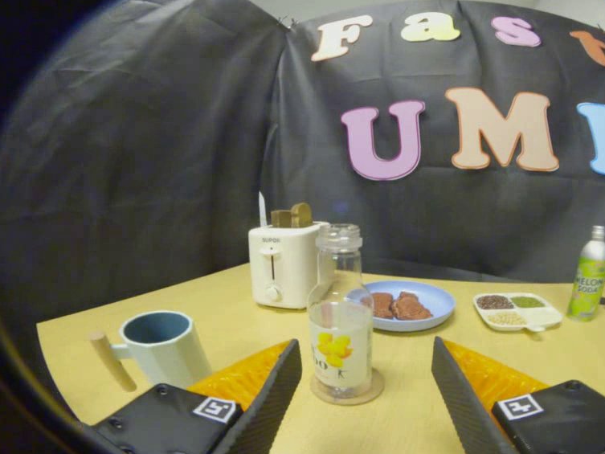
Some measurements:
Is the round coaster located at [348, 394] nearer the camera than the spot at [289, 287], or is it the reverse? round coaster located at [348, 394]
In the actual world, the round coaster located at [348, 394] is how far from the spot at [269, 373]? (in inches) A rough figure will do. Leave out the unit. 7
Which one is deeper in the image, the spot at [566, 248] or the spot at [281, 79]? spot at [281, 79]
At what distance from the camera does the spot at [292, 293] appear? (in inches) A rough figure will do. Leave out the unit. 19
Looking at this photo, is the spot at [269, 373] or the spot at [243, 289] farther from where the picture was taken? spot at [243, 289]
Report the point-to-point distance between the spot at [289, 287] and the spot at [243, 289]. (in inches) A rough figure will do. Leave out the unit. 7
